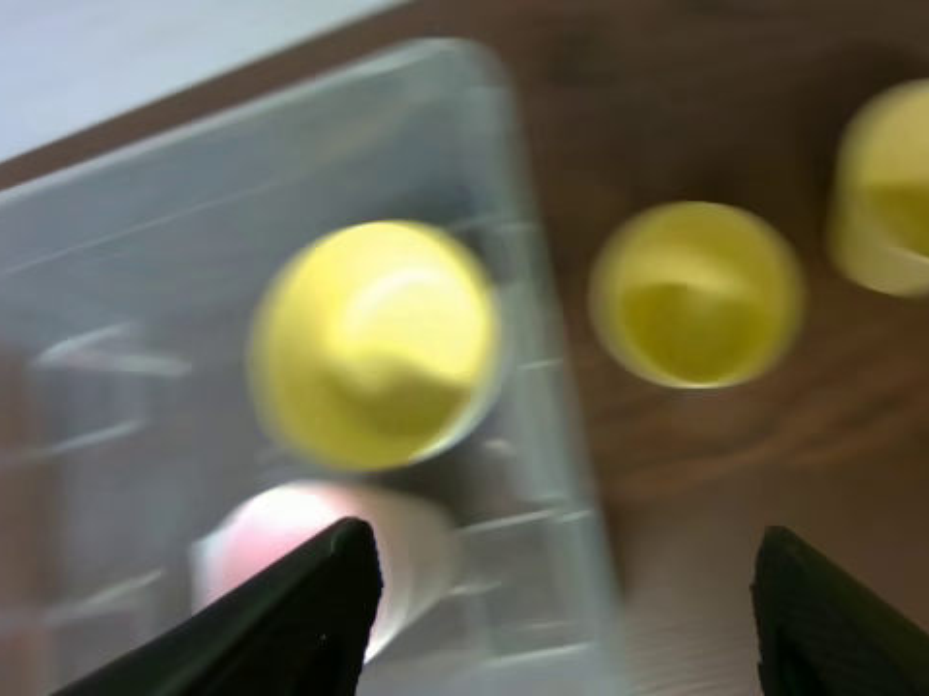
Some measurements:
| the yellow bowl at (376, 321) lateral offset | left 0.101 meters |
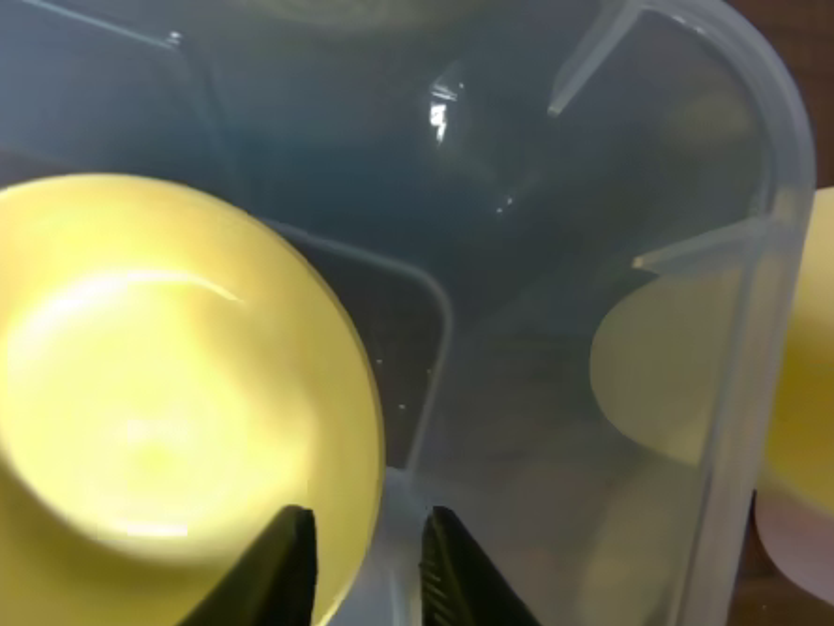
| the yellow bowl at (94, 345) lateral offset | left 0.063 meters |
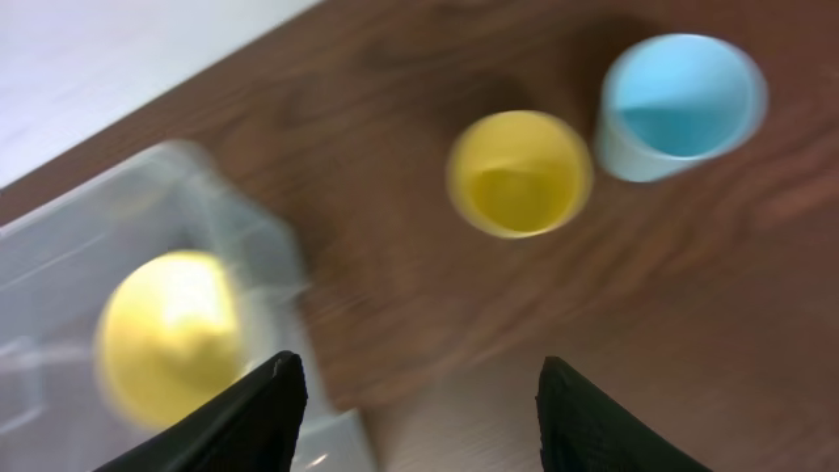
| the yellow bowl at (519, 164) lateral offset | right 0.078 meters |
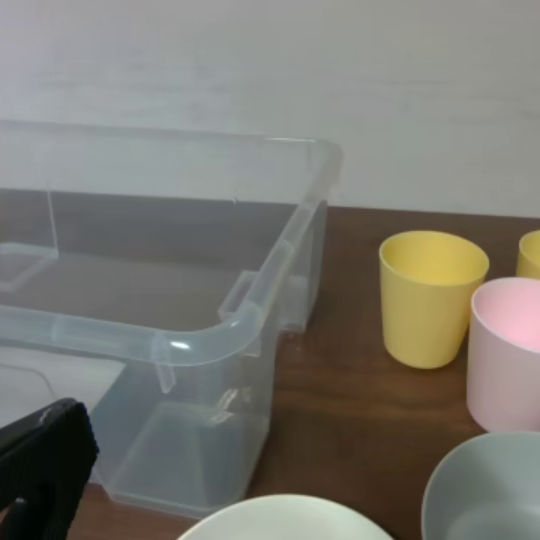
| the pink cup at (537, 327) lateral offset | right 0.144 meters |
